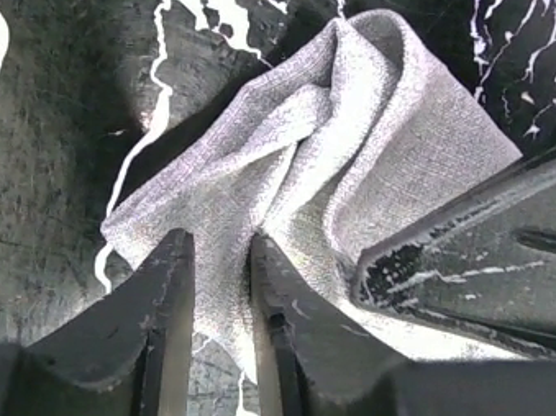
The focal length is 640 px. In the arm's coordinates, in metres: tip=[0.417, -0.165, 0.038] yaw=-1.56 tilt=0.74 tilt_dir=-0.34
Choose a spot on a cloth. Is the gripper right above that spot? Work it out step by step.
Cloth: at (338, 146)
Going straight down, the gripper lands at: (208, 233)
Gap right in the image ≈ 0.030 m
Gap up in the image ≈ 0.023 m
Image right, in the arm's axes = (cos(yaw), sin(yaw)) = (cos(-1.56), sin(-1.56)) = (0.011, -1.000)
Image up, in the arm's axes = (-sin(yaw), cos(yaw)) = (1.000, 0.011)
Move = gap right × image right + gap up × image up = 0.030 × (0.011, -1.000) + 0.023 × (1.000, 0.011) = (0.023, -0.030) m
Goal = tip + move = (0.417, -0.165) + (0.023, -0.030) = (0.440, -0.195) m
Length of the move = √(0.023² + (-0.030)²) = 0.038 m
Lined up (within 0.02 m)? 0.038 ≥ 0.02, so no
